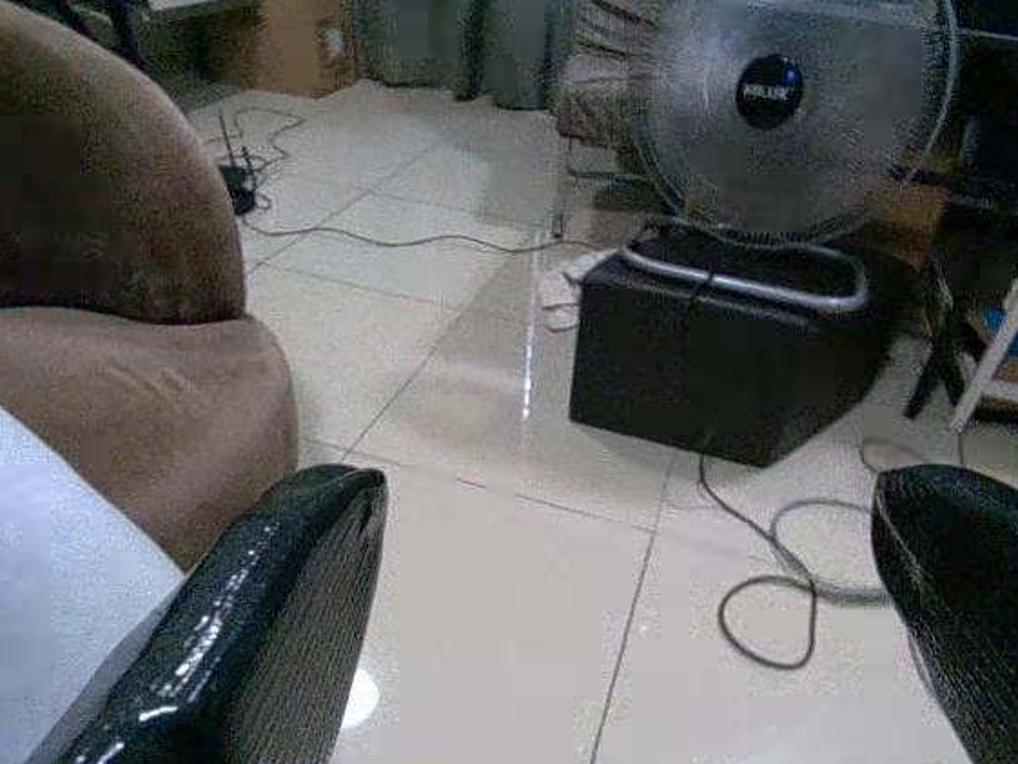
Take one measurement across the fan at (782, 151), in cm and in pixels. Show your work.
True span ≈ 42.0 cm
Edge pixels: (637, 144), (926, 158)
Span in pixels = √((926 − 637)² + (158 − 144)²) = 289 px
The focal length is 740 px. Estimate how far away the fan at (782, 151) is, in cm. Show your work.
Depth = focal length × true span / span in pixels = 740 × 42.0 / 289 = 107.5 cm
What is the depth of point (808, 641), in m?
1.028
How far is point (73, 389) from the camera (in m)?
0.754
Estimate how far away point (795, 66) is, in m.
0.999
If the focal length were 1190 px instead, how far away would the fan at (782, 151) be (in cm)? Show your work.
Depth = focal length × true span / span in pixels = 1190 × 42.0 / 289 = 172.9 cm
